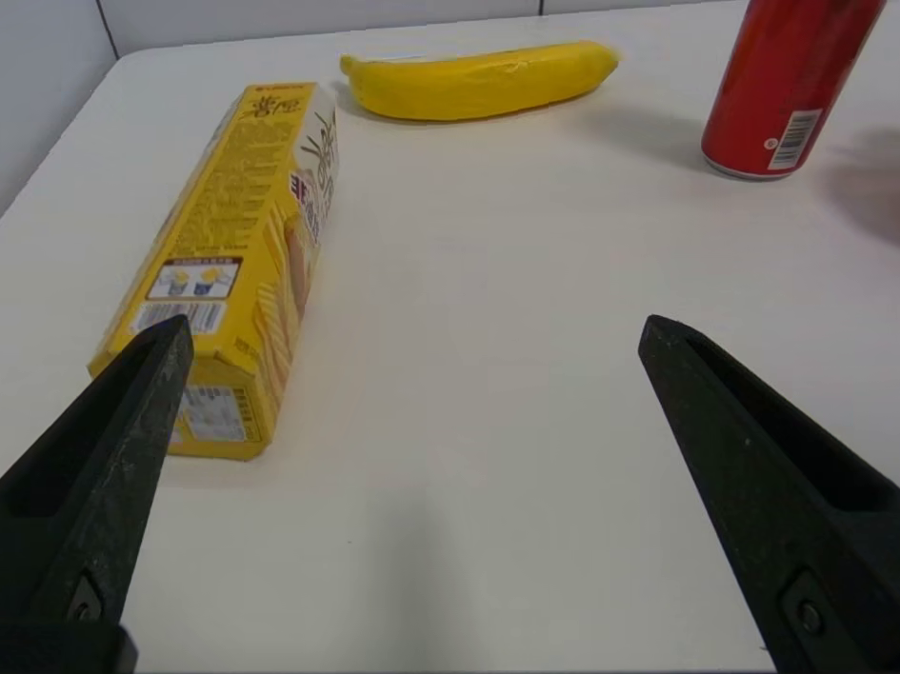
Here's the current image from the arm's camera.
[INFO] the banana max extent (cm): 18.1
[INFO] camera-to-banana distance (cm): 40.4
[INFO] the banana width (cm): 4.2
